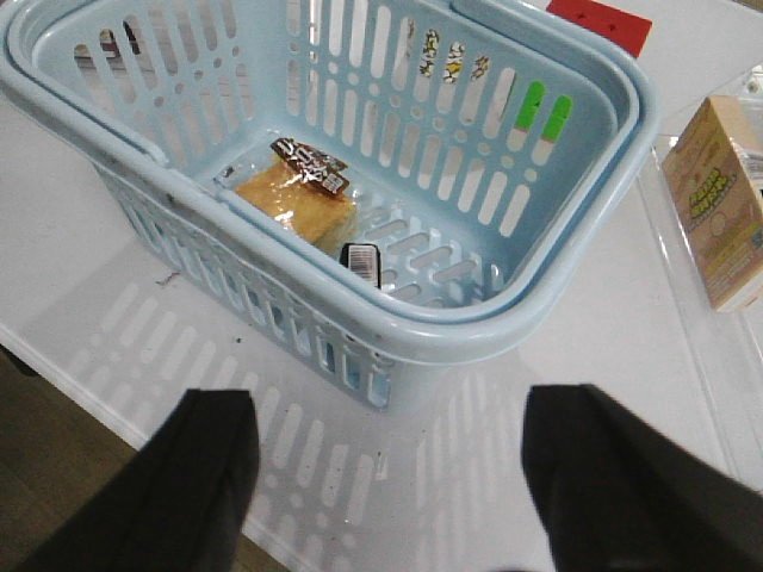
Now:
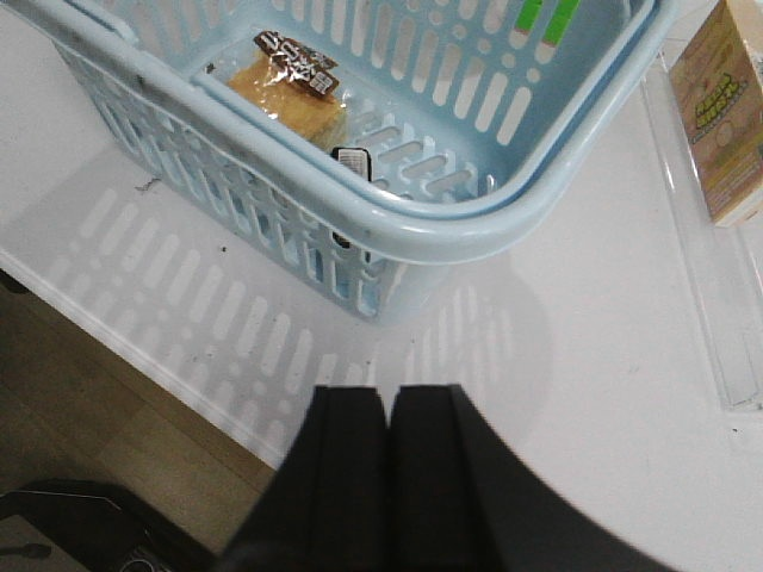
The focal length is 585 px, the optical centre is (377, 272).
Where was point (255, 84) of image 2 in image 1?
[272, 185]
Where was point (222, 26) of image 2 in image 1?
[241, 131]
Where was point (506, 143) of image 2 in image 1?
[508, 235]
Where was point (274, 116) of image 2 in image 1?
[290, 214]
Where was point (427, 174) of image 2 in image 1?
[434, 264]
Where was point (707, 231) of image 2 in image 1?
[709, 317]
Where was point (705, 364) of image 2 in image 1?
[716, 451]
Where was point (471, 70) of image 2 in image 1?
[472, 170]
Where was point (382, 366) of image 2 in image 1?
[393, 457]
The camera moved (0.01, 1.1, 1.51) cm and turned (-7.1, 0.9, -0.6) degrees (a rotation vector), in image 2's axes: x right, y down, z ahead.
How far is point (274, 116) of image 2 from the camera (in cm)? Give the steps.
Match in image 1: (290, 214)
Lens distortion: small
Corrected for the turn = (290, 214) rotated by (7.1, -0.9, 0.6) degrees = (280, 138)
Shift in y = 138 - 116 = 22 px
Pixels from centre = 138 - 272 = -134 px
Depth = (focal length · move down - pixels from centre · move ahead) / shift = (585 · 1.1 - (-134) · 1.51) / 22 = (643.5 - (-202.34)) / 22 = 845.84 / 22 = 38.4 cm
